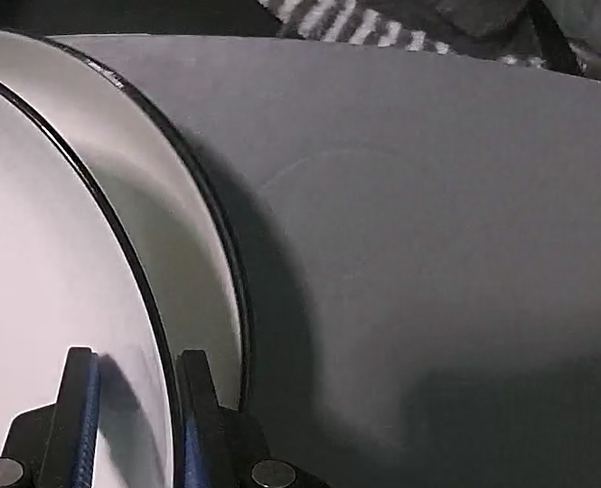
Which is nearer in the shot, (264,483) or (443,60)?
(264,483)

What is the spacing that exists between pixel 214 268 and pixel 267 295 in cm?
4.0

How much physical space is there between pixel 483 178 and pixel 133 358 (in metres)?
0.107

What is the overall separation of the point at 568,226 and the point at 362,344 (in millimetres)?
71

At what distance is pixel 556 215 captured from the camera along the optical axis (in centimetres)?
15.4

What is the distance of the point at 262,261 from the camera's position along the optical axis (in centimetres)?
15.8

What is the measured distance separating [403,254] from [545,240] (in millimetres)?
45

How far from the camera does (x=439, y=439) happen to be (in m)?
0.161

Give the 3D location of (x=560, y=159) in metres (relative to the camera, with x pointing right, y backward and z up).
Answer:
(0.080, -0.153, 0.023)

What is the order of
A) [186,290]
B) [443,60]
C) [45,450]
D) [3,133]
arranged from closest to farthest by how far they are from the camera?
[45,450]
[3,133]
[186,290]
[443,60]

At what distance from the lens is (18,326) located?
0.391ft

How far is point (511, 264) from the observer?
156 mm

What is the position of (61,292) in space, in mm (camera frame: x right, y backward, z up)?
(-53, -116, -11)

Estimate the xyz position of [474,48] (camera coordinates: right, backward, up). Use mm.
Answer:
(117, -328, 118)

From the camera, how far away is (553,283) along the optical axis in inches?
6.13

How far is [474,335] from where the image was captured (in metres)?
0.158

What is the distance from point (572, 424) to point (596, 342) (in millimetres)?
26

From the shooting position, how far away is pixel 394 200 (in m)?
0.156

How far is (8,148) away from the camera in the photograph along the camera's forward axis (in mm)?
105

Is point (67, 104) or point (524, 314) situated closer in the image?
point (67, 104)

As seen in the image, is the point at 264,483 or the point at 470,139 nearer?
the point at 264,483

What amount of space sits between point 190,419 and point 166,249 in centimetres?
4.2

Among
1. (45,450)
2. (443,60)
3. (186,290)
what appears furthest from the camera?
(443,60)
